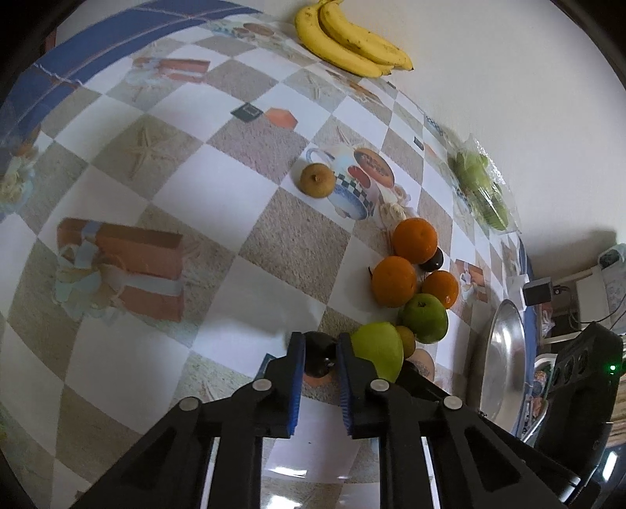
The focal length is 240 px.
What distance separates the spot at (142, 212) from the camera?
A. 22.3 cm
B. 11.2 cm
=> B
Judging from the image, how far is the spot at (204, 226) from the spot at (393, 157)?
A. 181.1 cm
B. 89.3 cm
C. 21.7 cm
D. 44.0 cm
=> C
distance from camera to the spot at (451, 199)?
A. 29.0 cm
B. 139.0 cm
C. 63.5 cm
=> A
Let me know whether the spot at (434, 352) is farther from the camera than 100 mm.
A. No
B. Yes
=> B
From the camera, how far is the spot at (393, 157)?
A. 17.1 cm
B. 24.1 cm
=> B
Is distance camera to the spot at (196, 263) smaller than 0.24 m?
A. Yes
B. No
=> A
